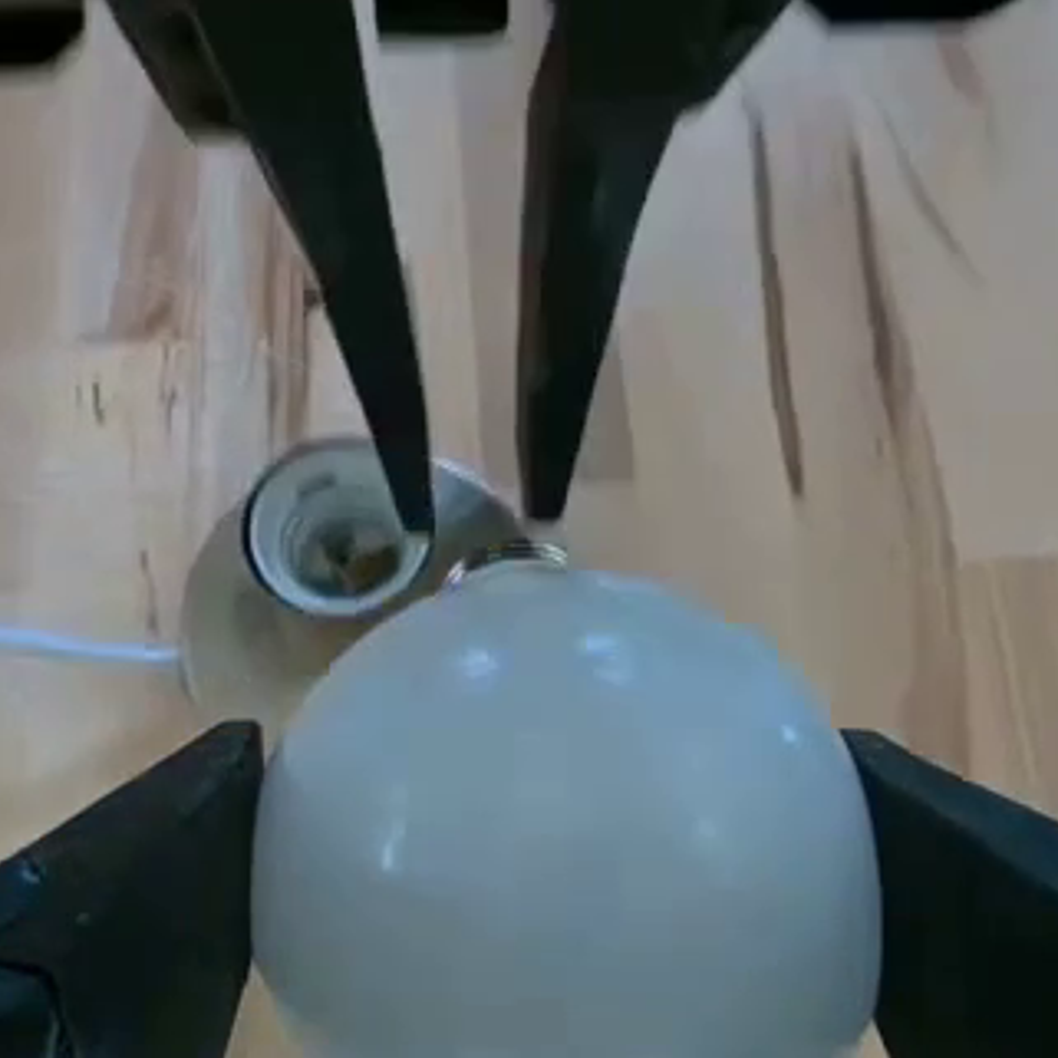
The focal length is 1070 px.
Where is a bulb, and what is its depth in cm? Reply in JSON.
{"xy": [565, 865], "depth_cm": 8.1}
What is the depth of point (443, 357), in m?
0.317
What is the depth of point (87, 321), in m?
0.323
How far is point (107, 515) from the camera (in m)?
0.300
